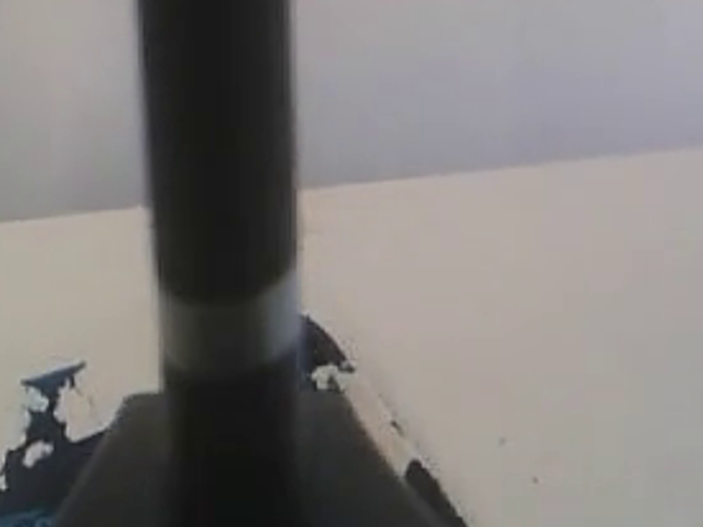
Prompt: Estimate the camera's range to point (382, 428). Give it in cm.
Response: 54.5 centimeters.

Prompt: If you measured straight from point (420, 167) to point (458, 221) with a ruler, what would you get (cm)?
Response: 10.7 centimeters.

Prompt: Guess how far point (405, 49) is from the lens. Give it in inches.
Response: 28.0 inches.

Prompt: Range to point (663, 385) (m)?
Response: 0.568 meters.

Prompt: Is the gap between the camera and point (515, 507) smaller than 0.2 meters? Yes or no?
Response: No.

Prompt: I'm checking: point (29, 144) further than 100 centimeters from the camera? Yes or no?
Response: No.

